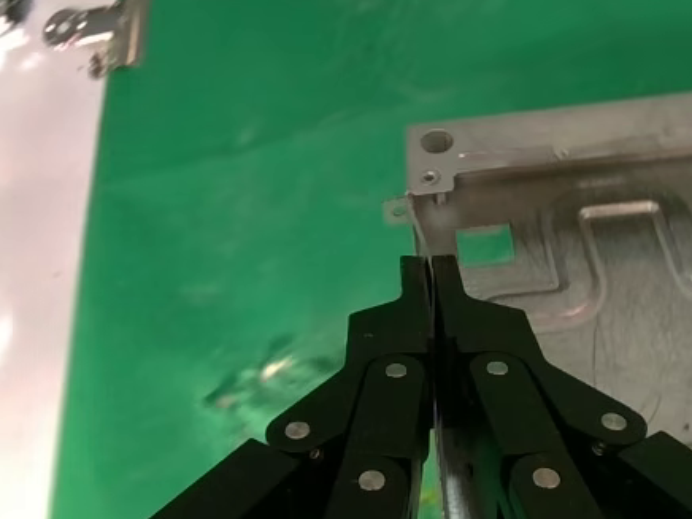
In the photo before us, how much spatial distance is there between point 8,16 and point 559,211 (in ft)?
1.992

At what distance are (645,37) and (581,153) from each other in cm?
9.5

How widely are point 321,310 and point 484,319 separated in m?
0.145

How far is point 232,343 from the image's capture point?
0.285 meters

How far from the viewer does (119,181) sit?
34.7cm

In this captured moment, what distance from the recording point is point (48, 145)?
0.560m

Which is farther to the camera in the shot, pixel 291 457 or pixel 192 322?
pixel 192 322

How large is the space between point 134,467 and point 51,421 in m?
0.203

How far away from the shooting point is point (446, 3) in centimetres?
30.2

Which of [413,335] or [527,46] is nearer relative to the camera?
[413,335]

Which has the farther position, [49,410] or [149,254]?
[49,410]

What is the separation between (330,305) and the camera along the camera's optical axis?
0.272m

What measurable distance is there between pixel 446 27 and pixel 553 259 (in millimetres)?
146

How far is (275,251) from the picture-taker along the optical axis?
29.3 centimetres

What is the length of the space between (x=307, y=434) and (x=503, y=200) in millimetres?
116

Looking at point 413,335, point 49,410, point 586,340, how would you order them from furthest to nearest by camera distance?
point 49,410 > point 586,340 > point 413,335

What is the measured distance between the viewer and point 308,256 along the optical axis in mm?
285

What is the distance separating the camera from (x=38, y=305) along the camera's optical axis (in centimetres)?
49.9

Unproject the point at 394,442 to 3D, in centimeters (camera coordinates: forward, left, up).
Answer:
(10.0, -0.7, -2.7)

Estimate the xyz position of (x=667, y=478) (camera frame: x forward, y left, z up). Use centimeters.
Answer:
(9.1, -4.4, -3.0)

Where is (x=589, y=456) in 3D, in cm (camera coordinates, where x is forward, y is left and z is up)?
(10.1, -3.7, -3.0)

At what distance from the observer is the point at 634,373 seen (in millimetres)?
176

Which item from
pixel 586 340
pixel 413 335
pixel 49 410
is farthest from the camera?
pixel 49 410
